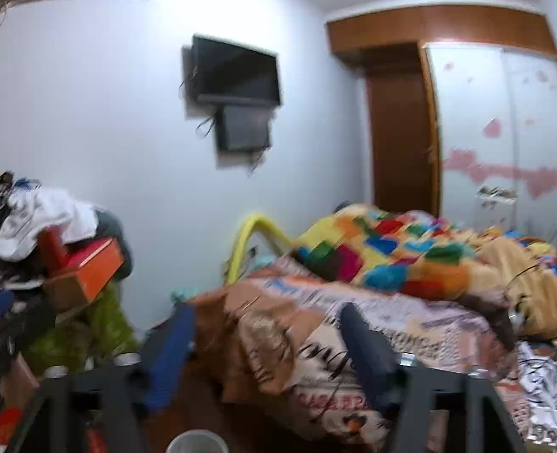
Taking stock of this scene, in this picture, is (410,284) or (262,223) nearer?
(410,284)

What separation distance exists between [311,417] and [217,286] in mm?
1230

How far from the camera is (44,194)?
0.59 meters

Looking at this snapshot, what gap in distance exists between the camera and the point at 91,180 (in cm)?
96.3

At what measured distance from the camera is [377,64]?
2622 mm

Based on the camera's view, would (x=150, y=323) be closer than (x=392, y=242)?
No

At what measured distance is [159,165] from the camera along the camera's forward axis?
1.23 m

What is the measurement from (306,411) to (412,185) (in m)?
3.00

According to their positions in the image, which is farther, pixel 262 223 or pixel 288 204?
pixel 288 204

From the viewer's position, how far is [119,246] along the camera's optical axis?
905 millimetres

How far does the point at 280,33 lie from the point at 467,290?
2209 mm

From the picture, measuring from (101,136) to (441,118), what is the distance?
2.59 metres

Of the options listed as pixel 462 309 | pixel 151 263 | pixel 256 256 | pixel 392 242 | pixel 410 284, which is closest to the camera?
pixel 462 309

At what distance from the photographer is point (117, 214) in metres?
1.09

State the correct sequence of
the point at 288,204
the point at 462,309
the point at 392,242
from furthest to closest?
1. the point at 288,204
2. the point at 392,242
3. the point at 462,309

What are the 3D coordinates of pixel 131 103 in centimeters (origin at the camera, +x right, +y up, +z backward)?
(-71.7, 62.9, -105.1)

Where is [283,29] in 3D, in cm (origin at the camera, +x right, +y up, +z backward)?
(7.0, 170.4, -178.6)

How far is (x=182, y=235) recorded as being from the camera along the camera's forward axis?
1385mm

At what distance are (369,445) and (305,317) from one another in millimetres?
401

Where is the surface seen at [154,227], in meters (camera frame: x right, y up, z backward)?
(-0.641, 0.003, -1.250)

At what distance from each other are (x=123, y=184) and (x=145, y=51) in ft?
2.45

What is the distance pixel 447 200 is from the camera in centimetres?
208.4

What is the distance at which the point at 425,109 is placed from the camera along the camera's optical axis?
8.109 ft
